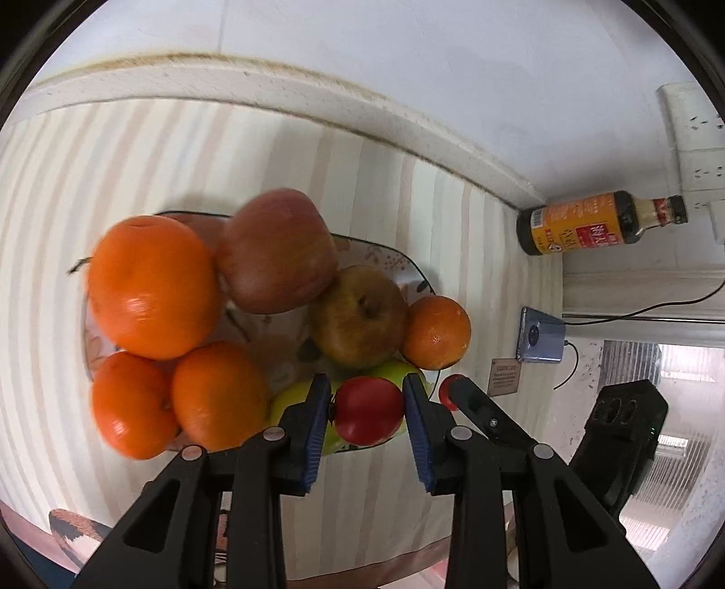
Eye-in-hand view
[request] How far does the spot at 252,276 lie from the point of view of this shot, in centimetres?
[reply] 12.1 centimetres.
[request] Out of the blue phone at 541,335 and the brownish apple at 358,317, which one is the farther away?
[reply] The blue phone.
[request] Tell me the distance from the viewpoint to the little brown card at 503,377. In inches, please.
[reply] 12.5 inches.
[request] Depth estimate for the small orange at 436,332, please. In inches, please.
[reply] 7.0 inches.
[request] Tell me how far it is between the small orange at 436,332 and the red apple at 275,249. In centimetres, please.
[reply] 11.3 centimetres.
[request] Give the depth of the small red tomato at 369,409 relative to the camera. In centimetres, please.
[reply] 10.3 centimetres.
